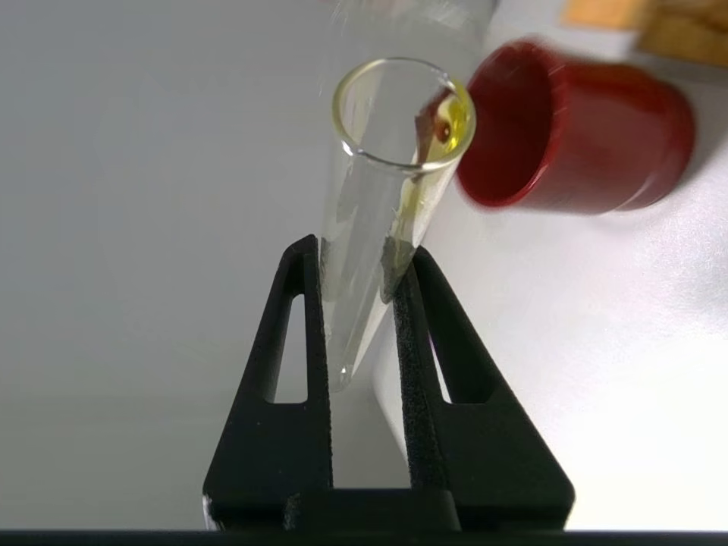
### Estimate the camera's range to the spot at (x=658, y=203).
It's about 27.8 cm away.

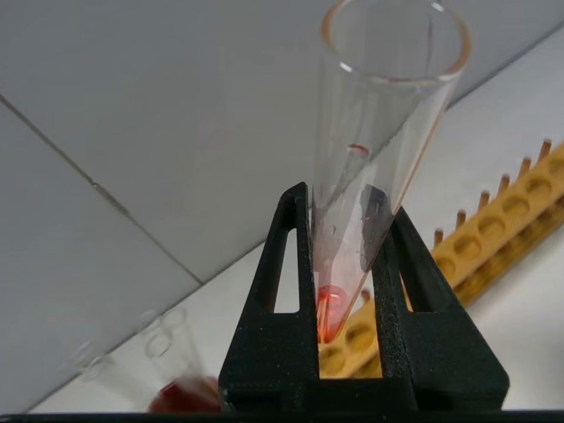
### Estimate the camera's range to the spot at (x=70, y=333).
It's about 43.1 cm away.

